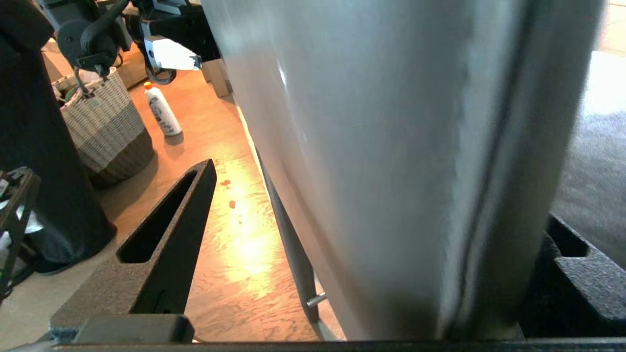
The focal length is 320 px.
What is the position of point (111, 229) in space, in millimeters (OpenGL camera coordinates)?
(-697, -177, -1083)

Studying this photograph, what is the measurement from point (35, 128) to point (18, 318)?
1.760 feet

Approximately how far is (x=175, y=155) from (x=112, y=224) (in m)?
0.41

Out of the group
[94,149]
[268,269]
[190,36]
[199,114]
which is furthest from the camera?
[199,114]

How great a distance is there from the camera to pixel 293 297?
78.8cm

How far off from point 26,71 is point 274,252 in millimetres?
793

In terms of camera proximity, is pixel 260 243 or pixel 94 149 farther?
pixel 94 149

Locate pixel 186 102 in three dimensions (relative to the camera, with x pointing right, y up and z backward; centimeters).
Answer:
(-72.3, 42.0, -178.0)

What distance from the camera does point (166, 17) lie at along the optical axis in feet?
1.08

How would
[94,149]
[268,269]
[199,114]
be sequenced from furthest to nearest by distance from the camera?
[199,114] > [94,149] > [268,269]

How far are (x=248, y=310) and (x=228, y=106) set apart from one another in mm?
1148

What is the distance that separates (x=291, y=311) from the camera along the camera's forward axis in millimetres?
761

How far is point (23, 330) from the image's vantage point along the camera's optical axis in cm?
86.0

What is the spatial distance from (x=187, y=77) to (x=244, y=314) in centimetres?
177.1

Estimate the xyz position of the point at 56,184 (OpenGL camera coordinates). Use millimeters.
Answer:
(-743, -19, -908)

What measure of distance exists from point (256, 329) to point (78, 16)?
673 mm

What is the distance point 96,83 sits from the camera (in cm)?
116.3

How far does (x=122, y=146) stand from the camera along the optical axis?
130.6cm

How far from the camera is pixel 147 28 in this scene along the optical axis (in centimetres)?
30.9

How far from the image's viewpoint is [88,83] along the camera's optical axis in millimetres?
1153

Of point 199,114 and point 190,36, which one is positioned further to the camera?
point 199,114

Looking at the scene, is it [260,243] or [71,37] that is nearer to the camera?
[71,37]

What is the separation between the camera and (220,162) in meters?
1.27
